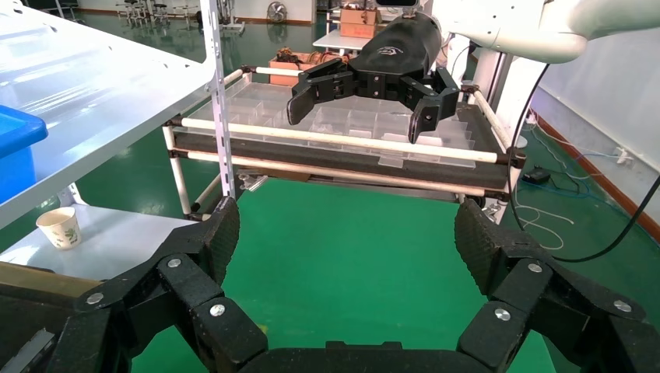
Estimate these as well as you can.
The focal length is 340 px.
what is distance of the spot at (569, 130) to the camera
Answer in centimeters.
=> Estimated at 287.7 cm.
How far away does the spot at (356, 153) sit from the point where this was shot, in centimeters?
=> Its depth is about 103.9 cm.
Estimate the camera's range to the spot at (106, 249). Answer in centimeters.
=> Somewhere near 79.8 cm.
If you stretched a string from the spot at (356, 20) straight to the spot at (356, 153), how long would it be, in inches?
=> Best guess: 119.1 in.
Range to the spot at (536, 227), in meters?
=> That's 2.013 m.
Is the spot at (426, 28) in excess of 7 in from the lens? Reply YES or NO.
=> YES
